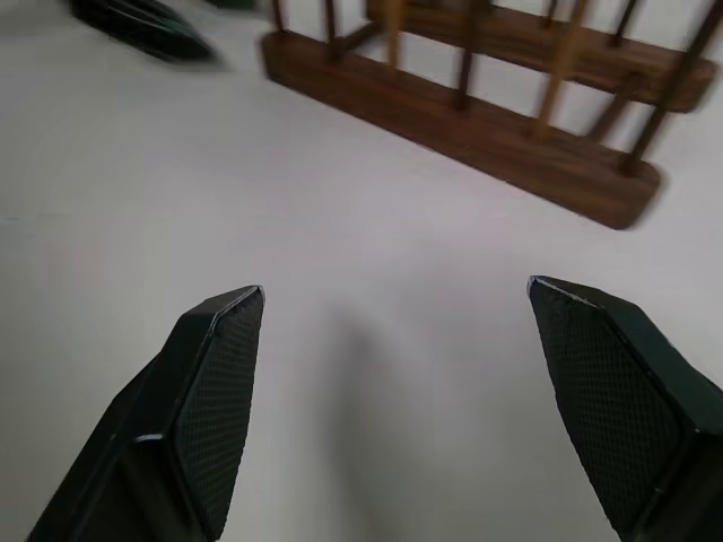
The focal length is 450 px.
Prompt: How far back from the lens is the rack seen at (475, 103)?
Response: 206 millimeters

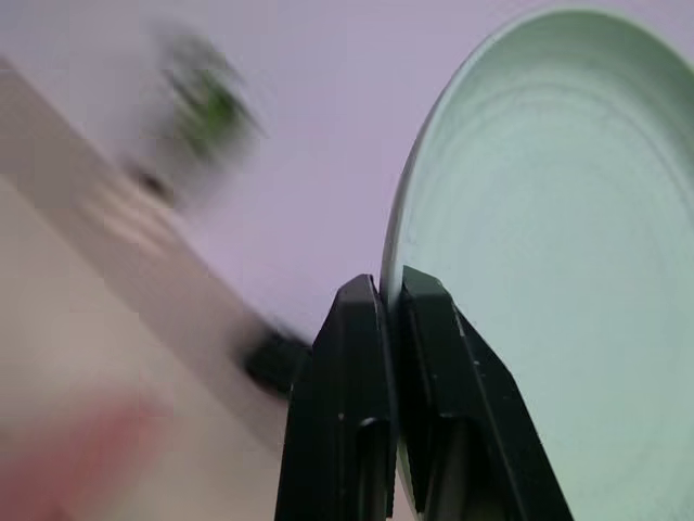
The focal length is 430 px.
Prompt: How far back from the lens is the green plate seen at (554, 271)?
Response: 138 millimeters

